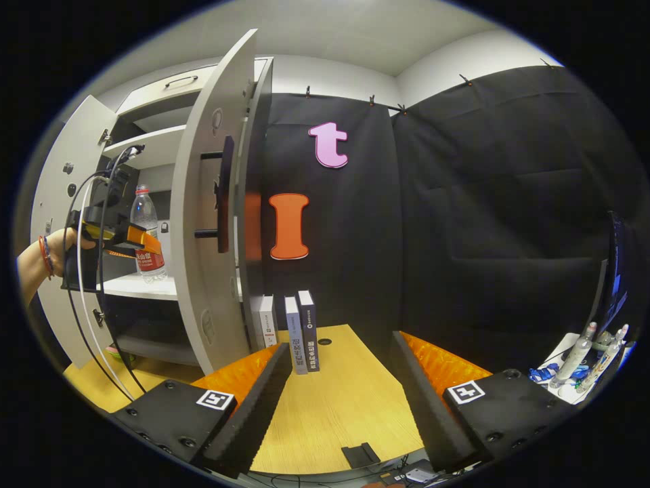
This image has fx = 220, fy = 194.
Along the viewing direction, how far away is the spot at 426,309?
The distance from the camera to the spot at 426,309 is 0.886 metres.

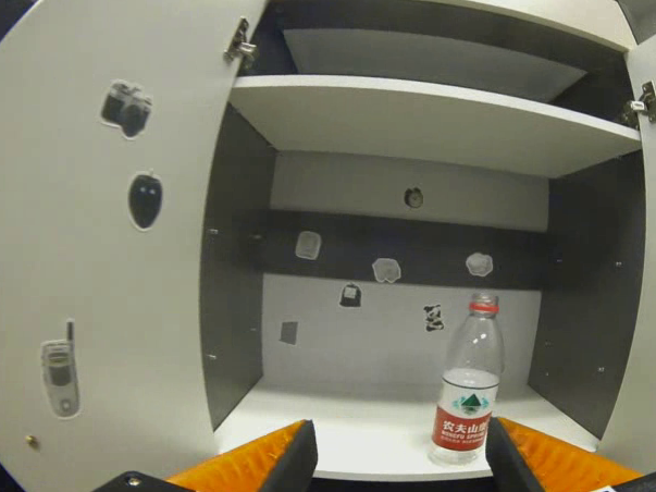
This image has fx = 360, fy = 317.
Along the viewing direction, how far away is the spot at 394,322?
The distance from the camera to the spot at 394,322 is 0.557 metres.

